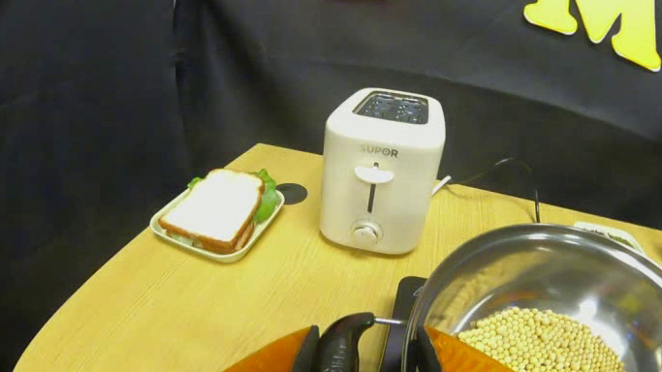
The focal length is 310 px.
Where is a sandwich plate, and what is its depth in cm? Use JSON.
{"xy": [182, 242], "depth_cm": 27.9}
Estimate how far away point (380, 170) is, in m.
0.277
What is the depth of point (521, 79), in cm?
50.0
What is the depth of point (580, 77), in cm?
48.3
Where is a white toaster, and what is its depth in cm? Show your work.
Location: (385, 126)
Endpoints: (322, 160), (436, 179)
Size in pixels = √((436 - 322)² + (179 - 160)²) = 116 px
Physical size ≈ 11.0 cm
Distance from the camera = focal length × physical size / size in pixels = 310 × 11.0 / 116 = 29.4 cm
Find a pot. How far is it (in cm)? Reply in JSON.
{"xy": [527, 266], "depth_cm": 22.5}
